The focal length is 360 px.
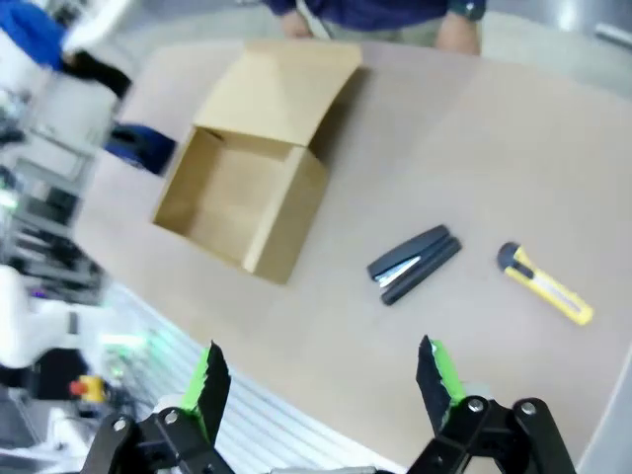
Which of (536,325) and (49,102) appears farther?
(49,102)

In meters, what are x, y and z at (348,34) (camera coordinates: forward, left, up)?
(0.621, -0.063, 0.417)

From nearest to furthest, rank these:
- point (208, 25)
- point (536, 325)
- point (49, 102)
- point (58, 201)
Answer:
point (536, 325), point (58, 201), point (208, 25), point (49, 102)

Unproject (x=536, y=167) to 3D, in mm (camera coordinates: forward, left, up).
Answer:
(401, -289, 103)

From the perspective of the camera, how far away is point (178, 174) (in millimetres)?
565

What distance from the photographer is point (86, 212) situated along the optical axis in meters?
0.832

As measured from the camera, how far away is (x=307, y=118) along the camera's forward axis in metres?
0.470

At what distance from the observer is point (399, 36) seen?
584 mm

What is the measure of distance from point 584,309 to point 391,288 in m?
0.243

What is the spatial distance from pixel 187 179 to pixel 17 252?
1.921 meters

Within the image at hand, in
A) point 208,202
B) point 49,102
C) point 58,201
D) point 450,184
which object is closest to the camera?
point 450,184

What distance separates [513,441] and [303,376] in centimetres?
40.8

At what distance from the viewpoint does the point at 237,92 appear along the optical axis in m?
0.549

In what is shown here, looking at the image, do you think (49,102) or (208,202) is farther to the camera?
(49,102)

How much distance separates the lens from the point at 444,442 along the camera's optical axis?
0.289ft

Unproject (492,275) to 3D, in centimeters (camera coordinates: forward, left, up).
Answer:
(40.2, -21.5, -3.5)

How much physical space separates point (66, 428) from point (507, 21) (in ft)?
8.165

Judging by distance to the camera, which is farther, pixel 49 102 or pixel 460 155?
pixel 49 102

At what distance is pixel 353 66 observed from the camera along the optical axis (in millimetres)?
488

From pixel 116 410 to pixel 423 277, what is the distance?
857mm

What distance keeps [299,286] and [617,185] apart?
47.0cm

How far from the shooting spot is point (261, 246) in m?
0.447

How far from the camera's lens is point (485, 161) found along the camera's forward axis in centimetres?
43.5
